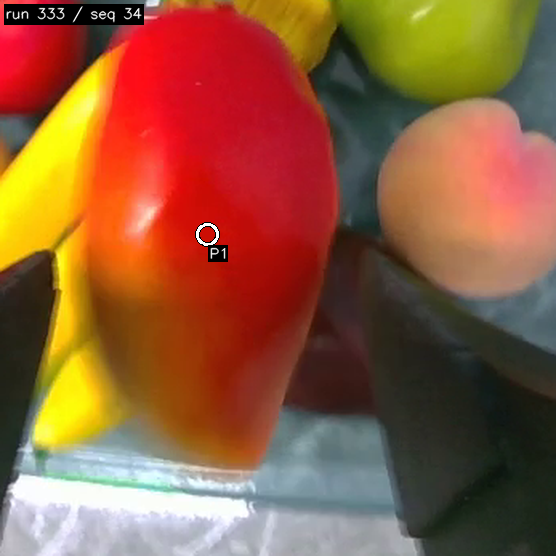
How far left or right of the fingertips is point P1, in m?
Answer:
0.001m to the right
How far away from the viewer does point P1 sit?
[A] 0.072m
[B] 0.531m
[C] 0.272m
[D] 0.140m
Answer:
D
